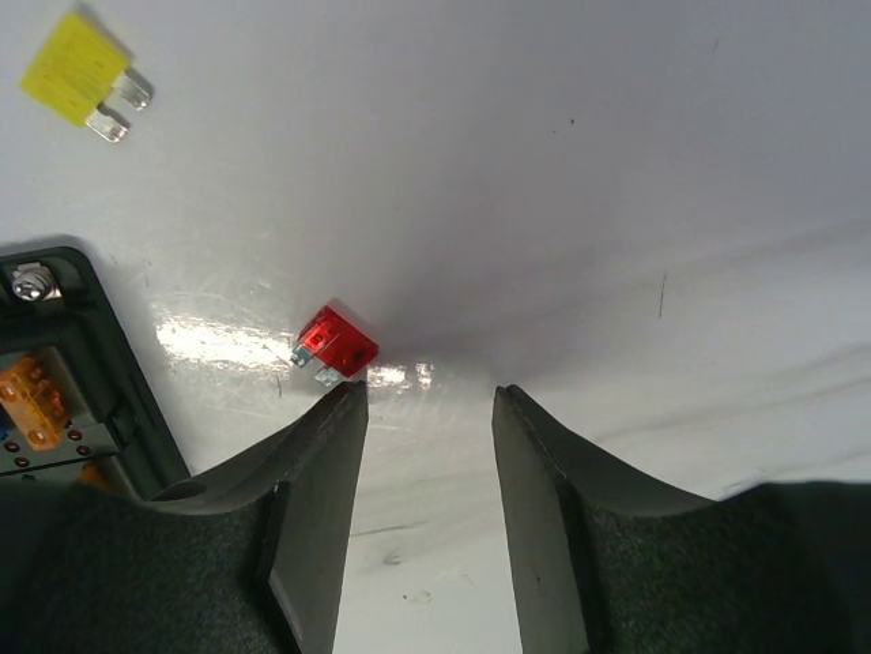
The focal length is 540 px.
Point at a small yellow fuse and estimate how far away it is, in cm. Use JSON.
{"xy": [79, 67], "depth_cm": 10.9}
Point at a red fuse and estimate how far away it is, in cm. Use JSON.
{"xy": [331, 341], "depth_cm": 14.2}
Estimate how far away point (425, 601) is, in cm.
19.4
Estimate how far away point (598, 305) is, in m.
0.147
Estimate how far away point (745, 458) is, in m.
0.178
